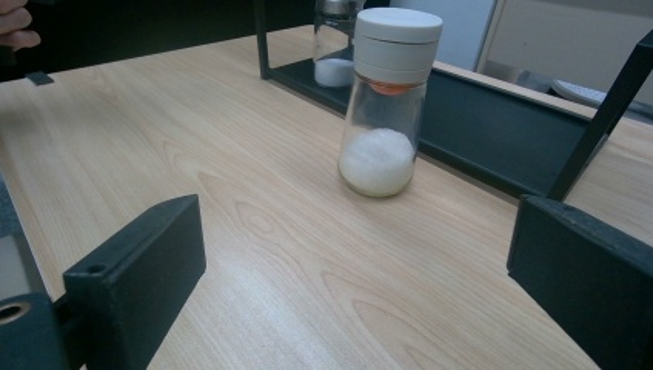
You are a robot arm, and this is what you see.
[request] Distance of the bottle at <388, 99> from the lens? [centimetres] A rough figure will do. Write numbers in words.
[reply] Twenty-four centimetres
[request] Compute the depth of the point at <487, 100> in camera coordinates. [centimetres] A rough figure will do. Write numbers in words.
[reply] Forty-five centimetres
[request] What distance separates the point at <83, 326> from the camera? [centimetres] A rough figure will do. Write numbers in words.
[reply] Six centimetres
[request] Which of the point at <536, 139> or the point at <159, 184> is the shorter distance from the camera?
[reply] The point at <159, 184>
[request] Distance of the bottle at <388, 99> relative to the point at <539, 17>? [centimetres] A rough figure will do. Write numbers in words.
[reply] One hundred fifty centimetres
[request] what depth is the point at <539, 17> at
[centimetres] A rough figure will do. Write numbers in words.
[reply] One hundred thirty-four centimetres
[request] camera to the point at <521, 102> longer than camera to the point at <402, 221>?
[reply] Yes
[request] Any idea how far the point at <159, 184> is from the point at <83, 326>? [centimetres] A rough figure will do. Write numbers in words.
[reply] Twenty-six centimetres
